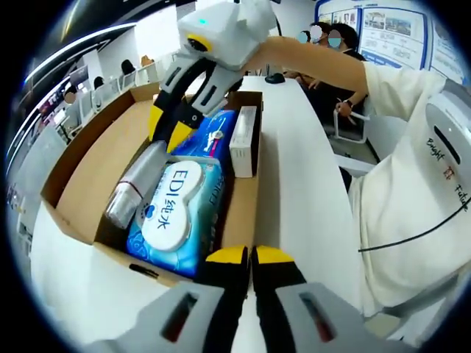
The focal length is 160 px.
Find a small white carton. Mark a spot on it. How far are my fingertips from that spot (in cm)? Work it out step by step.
Where the fingertips would meet: at (242, 238), depth: about 12.4 cm
Small white carton: at (243, 143), depth: about 19.4 cm
Ahead = object depth - fingertip depth = 19.4 - 12.4 = 7.0 cm
Right of the fingertips: about 0.0 cm
Down from the fingertips: about -9.5 cm
Distance = sqrt(ahead^2 + right^2 + down^2) = sqrt(7.0^2 + 0.0^2 + (-9.5)^2) = 11.8 cm
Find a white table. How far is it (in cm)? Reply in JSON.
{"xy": [294, 184], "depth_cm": 23.8}
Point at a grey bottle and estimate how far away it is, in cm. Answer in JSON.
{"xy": [136, 187], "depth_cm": 13.4}
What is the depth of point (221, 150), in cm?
20.4
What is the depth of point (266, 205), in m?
0.217
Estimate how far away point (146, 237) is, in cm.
12.4
